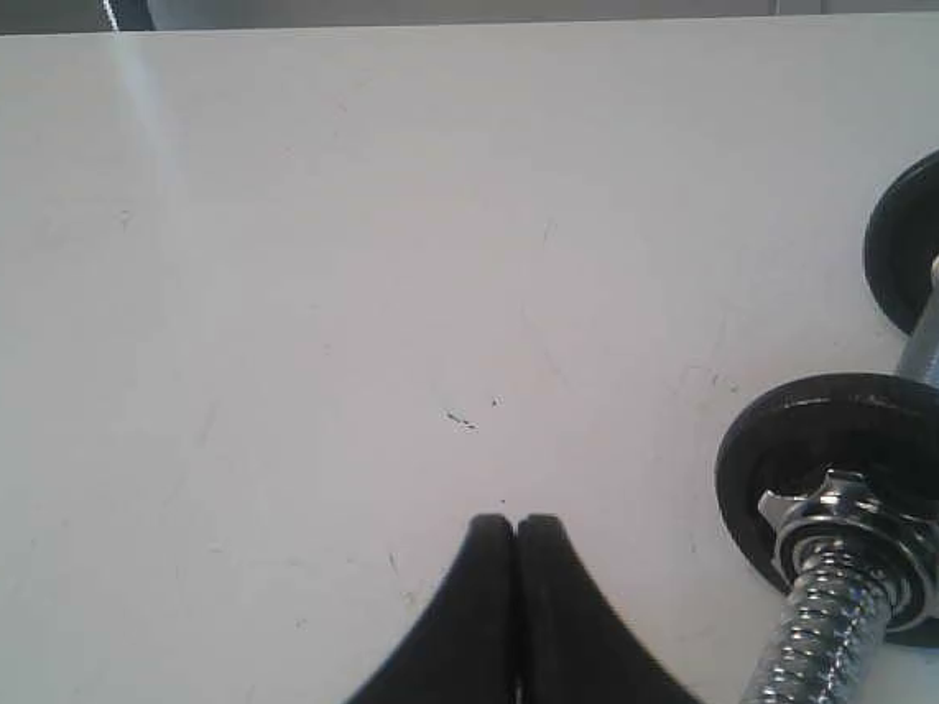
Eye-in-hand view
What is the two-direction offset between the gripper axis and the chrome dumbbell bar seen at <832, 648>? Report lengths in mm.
Right by 74 millimeters, down by 55 millimeters.
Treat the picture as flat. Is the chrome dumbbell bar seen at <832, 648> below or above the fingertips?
Below.
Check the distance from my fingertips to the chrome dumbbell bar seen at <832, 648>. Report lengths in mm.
105 millimeters.
